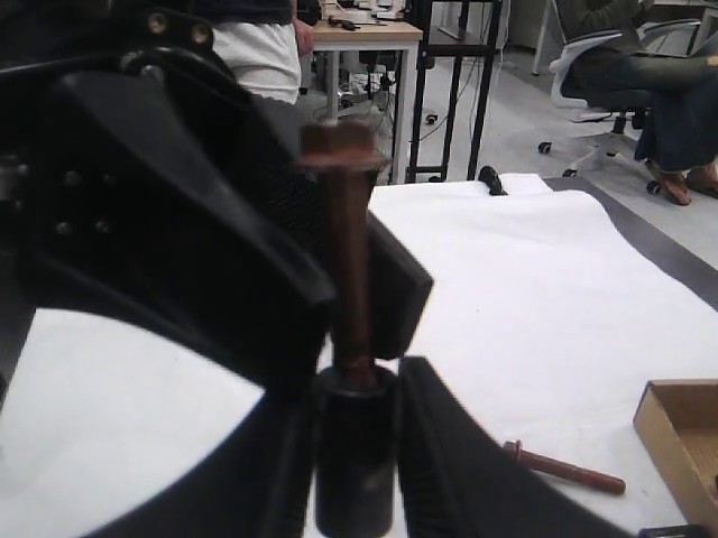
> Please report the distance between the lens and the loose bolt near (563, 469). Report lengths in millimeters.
348
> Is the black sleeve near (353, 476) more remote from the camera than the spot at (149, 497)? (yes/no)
No.
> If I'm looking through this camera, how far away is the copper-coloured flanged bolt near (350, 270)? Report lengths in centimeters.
10.0
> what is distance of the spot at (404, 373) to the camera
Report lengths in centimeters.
10.6
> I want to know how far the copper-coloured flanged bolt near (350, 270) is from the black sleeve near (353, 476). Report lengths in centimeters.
3.9
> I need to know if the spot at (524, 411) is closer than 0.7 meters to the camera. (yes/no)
Yes.
